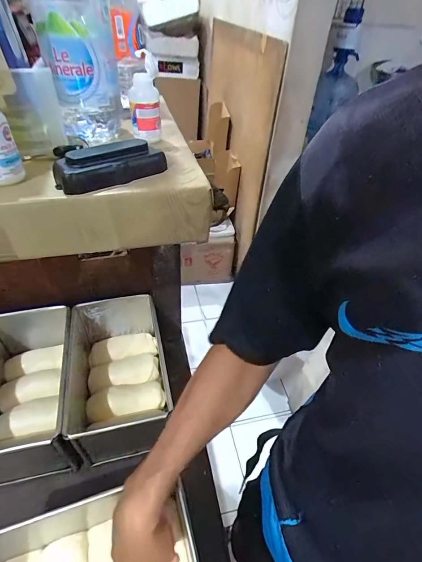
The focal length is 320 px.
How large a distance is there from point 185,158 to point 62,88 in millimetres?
157

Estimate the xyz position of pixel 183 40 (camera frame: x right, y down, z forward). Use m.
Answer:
(-0.150, -1.312, 1.729)

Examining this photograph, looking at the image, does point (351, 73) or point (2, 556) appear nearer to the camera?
point (2, 556)

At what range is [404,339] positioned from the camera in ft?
0.58

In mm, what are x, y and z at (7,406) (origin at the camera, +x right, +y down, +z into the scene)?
(-366, 225, 570)

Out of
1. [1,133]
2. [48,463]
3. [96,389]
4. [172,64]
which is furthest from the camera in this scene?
[172,64]

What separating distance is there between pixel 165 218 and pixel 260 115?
1.37m

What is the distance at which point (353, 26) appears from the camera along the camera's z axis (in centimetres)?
130.2

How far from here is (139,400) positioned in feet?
1.92

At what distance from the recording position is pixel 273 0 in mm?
1145

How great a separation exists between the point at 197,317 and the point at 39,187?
1.44 metres

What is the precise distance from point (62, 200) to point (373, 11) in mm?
1679

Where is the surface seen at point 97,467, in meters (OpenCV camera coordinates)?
(-0.189, 0.313, 0.531)

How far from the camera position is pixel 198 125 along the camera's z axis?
2.17 m

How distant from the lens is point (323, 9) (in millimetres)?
991

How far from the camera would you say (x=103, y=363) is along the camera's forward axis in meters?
0.63

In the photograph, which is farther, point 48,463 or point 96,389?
point 96,389

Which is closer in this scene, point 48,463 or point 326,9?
point 48,463

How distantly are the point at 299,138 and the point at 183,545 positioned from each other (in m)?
1.34

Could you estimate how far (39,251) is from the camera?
0.31 m

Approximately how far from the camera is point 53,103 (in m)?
0.36

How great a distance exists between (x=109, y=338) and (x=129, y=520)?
0.38 m

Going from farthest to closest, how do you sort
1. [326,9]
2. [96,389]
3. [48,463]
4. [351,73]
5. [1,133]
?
[351,73] > [326,9] > [96,389] > [48,463] > [1,133]
